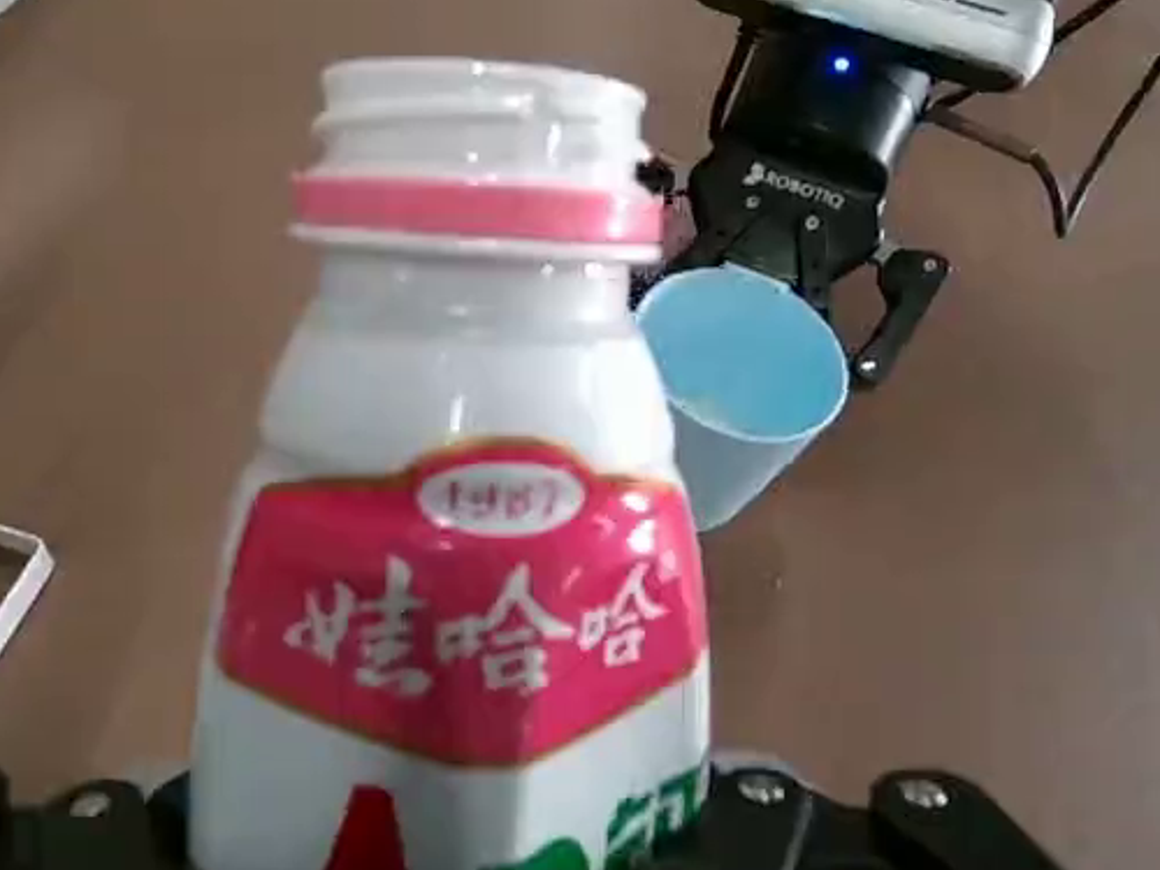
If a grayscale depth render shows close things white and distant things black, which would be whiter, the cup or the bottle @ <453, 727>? the bottle
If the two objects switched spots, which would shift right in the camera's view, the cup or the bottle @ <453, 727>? the bottle
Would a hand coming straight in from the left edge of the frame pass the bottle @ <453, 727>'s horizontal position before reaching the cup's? yes
